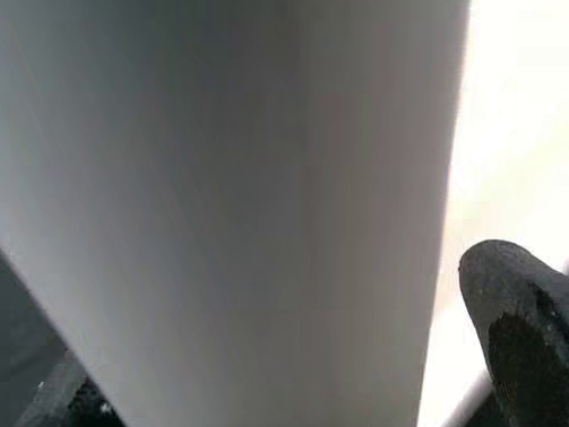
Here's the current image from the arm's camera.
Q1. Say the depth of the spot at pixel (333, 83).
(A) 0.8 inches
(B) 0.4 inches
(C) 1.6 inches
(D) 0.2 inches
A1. C

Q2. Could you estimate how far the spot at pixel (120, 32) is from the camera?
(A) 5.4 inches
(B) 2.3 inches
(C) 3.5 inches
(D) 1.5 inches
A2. D

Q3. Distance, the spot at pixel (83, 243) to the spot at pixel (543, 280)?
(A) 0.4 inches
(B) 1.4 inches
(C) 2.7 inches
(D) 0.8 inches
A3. C

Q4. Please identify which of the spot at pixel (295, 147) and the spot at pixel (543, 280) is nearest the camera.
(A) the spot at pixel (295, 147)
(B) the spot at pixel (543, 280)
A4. A

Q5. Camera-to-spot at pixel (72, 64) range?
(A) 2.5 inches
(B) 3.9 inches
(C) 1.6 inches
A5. C

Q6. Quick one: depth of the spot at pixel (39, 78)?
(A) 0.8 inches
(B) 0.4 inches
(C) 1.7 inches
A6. C

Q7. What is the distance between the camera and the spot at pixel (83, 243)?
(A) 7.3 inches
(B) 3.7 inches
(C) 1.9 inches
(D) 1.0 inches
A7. C

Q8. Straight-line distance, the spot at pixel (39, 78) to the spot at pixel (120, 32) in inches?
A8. 0.4 inches.

